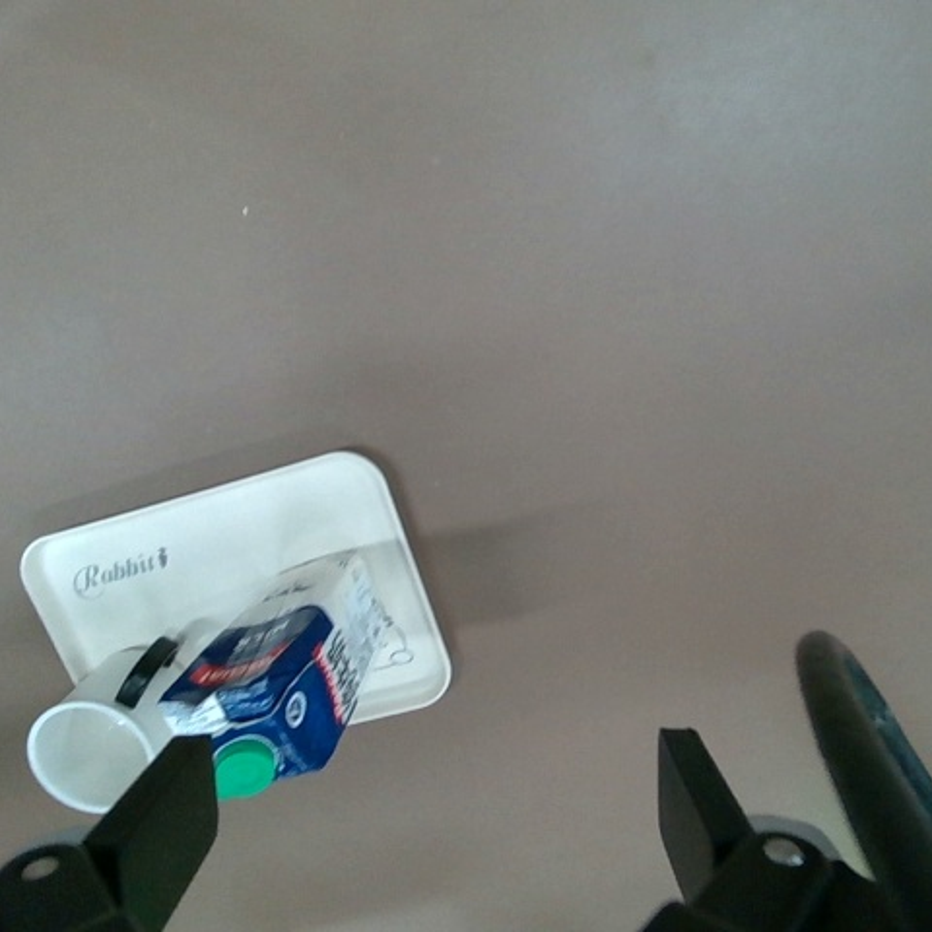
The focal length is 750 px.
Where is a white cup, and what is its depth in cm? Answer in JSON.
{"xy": [96, 742], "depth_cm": 58.2}
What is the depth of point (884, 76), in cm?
46.6
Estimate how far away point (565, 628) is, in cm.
59.0
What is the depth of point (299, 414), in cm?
55.2
